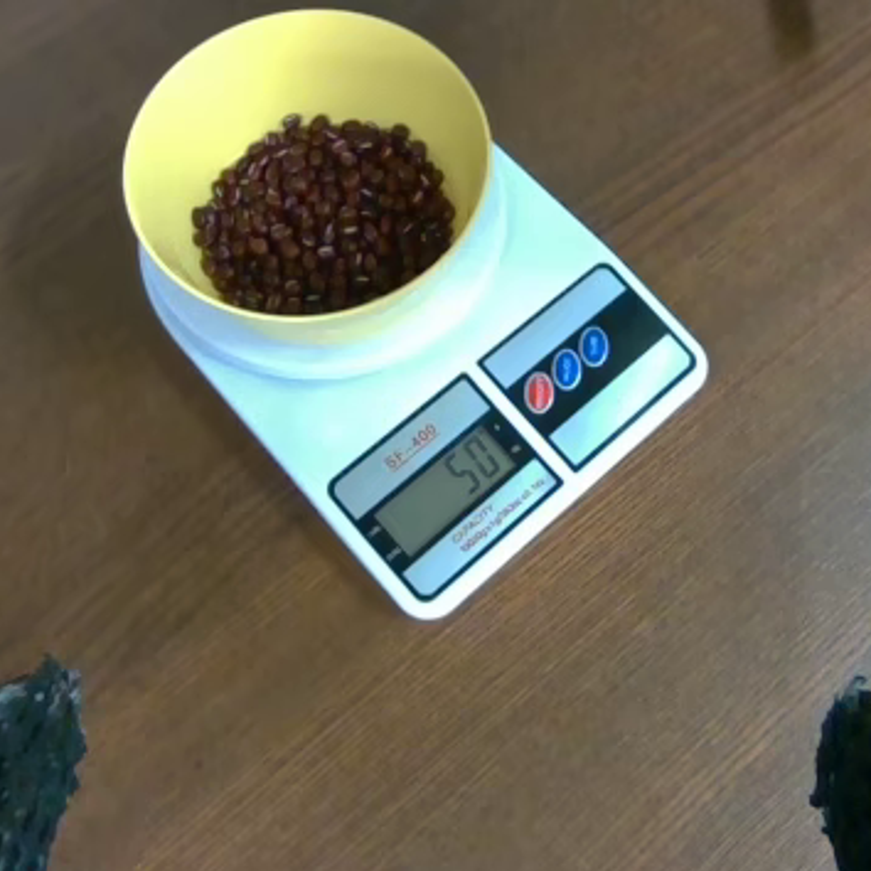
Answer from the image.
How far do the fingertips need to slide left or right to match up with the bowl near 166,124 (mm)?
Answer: left 100
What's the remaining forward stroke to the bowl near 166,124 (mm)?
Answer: 221
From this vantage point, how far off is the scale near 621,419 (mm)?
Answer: 302
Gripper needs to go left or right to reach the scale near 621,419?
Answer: right
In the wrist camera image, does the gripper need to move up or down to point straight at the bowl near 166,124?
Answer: up
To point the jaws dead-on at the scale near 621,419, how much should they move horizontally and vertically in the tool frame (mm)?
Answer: right 61, down 52
